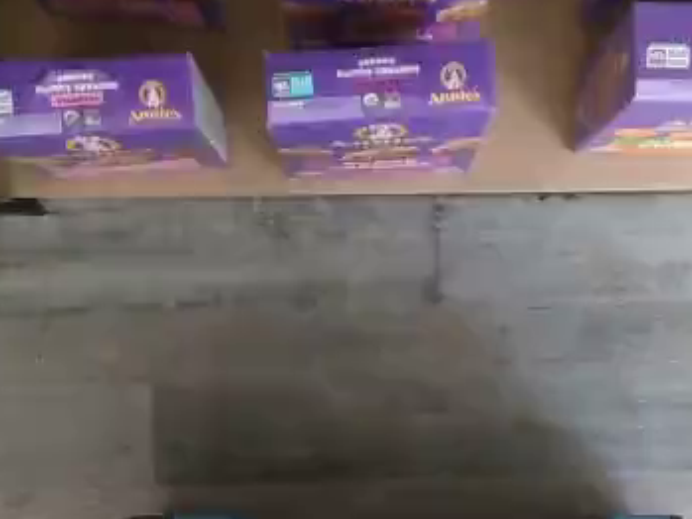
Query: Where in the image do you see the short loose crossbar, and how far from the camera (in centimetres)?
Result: Short loose crossbar not found
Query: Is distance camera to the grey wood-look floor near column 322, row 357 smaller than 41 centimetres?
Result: No
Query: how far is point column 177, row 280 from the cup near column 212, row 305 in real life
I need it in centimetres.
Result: No cup in view
